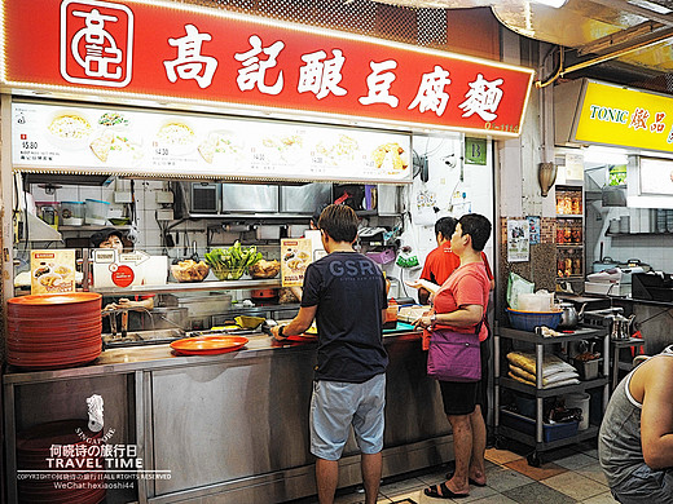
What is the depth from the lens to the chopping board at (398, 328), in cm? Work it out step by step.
Edge pixels: (382, 330), (414, 326)
Real span across the line of sight ≈ 23.6 cm
Span in the image = sqrt((414 - 382)^2 + (330 - 326)^2) = 32 px
Focal length ≈ 530 px
Depth = focal length * real span / span in the image = 530 * 23.6 / 32 = 390.9 cm
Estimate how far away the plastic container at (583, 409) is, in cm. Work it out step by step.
Edge pixels: (580, 392), (579, 430)
Real span across the line of sight ≈ 30.2 cm
Span in the image = sqrt((580 - 579)^2 + (430 - 392)^2) = 38 px
Depth = focal length * real span / span in the image = 530 * 30.2 / 38 = 421.2 cm
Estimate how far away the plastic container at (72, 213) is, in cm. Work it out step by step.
Edge pixels: (60, 211), (85, 211)
Real span across the line of sight ≈ 26.8 cm
Span in the image = 85 - 60 = 25 px
Depth = focal length * real span / span in the image = 530 * 26.8 / 25 = 568.2 cm
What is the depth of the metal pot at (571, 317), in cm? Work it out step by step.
Edge pixels: (569, 302), (569, 328)
Real span across the line of sight ≈ 21.0 cm
Span in the image = 328 - 302 = 26 px
Depth = focal length * real span / span in the image = 530 * 21.0 / 26 = 428.1 cm
